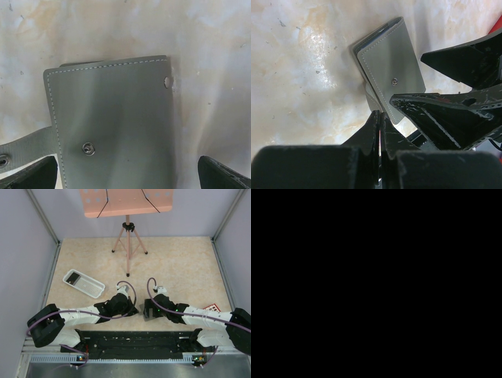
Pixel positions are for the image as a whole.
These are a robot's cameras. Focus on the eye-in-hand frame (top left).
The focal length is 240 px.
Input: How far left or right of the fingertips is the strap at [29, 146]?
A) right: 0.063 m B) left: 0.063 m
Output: B) left: 0.063 m
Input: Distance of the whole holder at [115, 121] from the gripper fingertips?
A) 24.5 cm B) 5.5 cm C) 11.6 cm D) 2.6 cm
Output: D) 2.6 cm
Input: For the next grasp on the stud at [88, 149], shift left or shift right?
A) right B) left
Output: B) left
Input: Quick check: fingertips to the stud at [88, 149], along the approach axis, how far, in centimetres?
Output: 0.8 cm
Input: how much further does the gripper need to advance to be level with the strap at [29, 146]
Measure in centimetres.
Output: 1.0 cm
